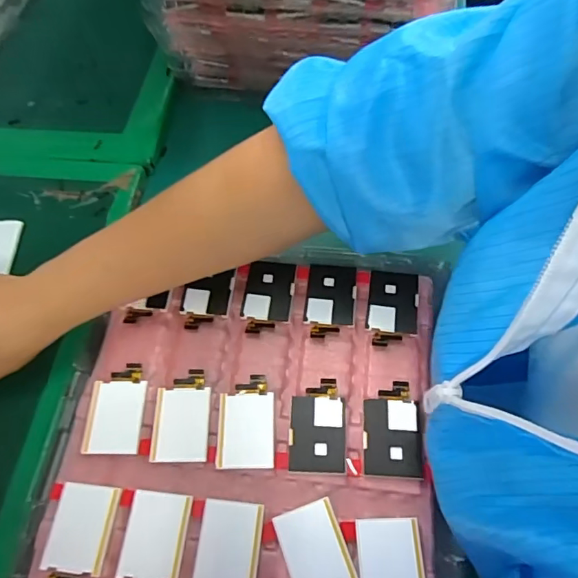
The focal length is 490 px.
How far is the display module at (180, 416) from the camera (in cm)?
31.5
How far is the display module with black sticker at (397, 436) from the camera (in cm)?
30.6
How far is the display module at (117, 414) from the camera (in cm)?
31.8
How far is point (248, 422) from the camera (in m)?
0.31
